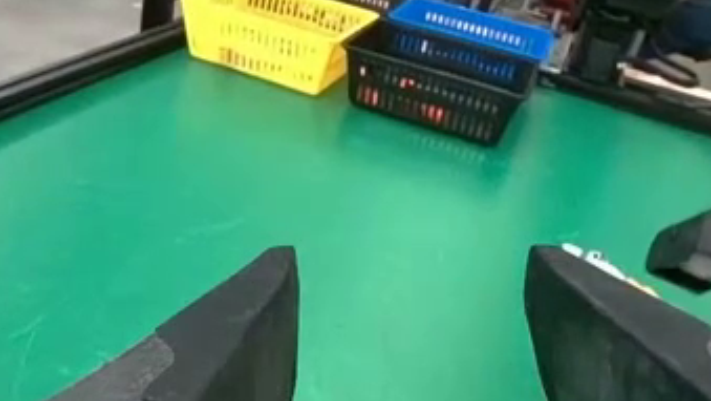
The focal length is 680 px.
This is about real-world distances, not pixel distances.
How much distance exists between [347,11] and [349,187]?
0.815 ft

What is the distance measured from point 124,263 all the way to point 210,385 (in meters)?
0.31

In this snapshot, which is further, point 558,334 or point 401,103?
point 401,103

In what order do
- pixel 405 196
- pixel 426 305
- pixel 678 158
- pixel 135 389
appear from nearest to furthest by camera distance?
1. pixel 135 389
2. pixel 426 305
3. pixel 405 196
4. pixel 678 158

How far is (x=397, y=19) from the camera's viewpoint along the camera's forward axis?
650 mm

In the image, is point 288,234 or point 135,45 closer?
point 288,234

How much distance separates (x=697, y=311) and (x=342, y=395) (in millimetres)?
241

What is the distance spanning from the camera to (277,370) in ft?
0.29

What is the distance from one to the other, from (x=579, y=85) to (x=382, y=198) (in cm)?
36.4

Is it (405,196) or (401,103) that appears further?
(401,103)

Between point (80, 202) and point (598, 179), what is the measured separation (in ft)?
1.29

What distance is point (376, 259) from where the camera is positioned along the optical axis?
40.5 cm

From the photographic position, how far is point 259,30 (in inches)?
22.79

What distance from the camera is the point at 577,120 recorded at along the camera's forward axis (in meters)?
0.66

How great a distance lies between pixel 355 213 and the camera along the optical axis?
445 millimetres

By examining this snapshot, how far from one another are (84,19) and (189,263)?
9.296 feet

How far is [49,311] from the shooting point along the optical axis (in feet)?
1.05

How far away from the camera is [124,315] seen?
0.33m

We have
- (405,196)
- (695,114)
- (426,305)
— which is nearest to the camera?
(426,305)

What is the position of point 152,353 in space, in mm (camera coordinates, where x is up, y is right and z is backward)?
(-16, -21, -71)

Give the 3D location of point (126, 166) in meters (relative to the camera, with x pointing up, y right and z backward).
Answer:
(0.022, -0.149, -0.439)

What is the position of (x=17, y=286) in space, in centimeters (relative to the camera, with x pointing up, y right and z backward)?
(-4.2, -16.4, -32.9)

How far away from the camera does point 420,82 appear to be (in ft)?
1.82
